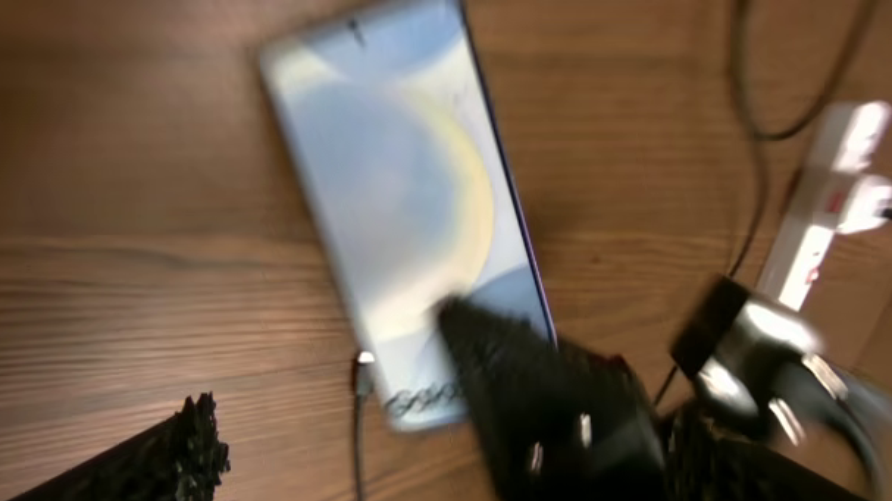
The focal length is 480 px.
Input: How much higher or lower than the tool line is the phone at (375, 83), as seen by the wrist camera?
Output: up: 5.6 cm
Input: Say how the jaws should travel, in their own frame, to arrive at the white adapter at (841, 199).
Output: right: 32.4 cm; down: 5.1 cm; forward: 30.5 cm
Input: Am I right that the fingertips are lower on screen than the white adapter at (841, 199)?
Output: yes
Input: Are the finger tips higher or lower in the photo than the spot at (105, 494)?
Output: higher
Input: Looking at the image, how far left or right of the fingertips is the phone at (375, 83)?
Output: left: 2.6 cm
